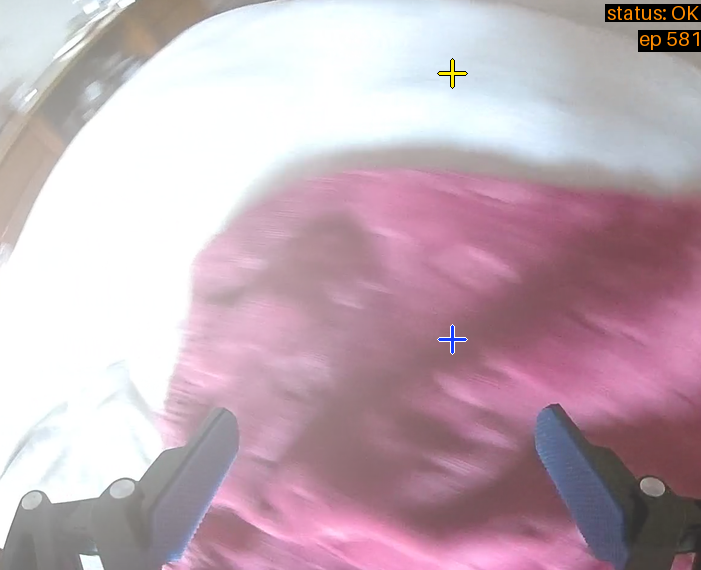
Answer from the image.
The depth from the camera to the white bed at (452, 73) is 233 millimeters.
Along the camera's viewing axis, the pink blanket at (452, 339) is 175 millimeters out.
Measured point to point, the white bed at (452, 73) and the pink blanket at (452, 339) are 189 millimeters apart.
